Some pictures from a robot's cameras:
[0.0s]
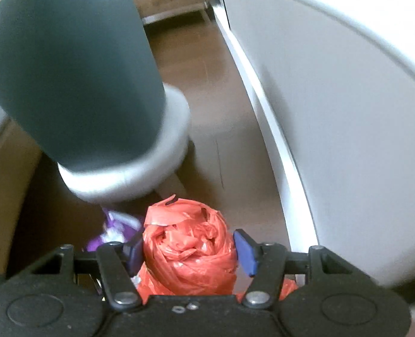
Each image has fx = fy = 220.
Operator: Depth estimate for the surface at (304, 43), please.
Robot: 17.6 cm
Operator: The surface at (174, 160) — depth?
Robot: 33.3 cm
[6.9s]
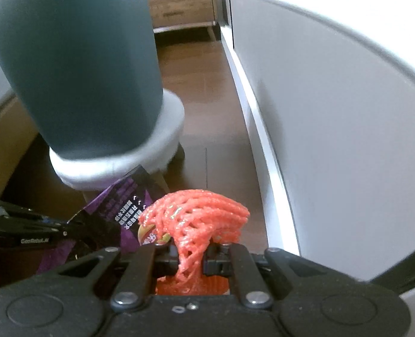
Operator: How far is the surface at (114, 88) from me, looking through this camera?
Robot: 25.3 cm
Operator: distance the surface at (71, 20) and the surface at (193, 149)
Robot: 41.4 cm
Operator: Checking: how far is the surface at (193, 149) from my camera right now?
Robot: 55.0 cm
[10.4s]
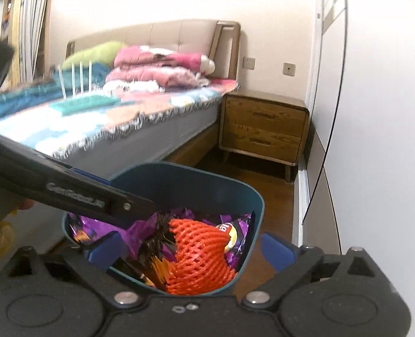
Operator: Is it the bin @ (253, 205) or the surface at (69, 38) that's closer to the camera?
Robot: The bin @ (253, 205)
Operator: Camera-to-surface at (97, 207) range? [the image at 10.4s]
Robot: 11.5 cm
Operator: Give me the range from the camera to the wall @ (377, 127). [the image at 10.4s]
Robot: 28.6 cm
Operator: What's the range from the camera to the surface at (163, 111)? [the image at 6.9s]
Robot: 37.6 cm
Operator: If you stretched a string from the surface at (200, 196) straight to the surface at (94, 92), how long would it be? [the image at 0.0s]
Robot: 29.6 cm
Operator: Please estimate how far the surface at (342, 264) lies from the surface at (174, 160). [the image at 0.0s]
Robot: 28.5 cm
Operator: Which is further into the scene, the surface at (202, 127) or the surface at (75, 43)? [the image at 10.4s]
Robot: The surface at (75, 43)
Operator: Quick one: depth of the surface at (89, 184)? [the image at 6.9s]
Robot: 33.7 cm
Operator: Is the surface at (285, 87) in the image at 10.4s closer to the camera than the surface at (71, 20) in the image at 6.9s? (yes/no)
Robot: No
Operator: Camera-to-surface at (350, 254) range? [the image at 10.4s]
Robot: 7.8 cm
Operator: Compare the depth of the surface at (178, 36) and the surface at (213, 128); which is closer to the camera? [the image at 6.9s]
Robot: The surface at (213, 128)
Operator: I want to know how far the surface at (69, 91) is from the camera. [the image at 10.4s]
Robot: 88.1 cm
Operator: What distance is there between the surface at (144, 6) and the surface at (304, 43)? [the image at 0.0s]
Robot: 111.8 cm
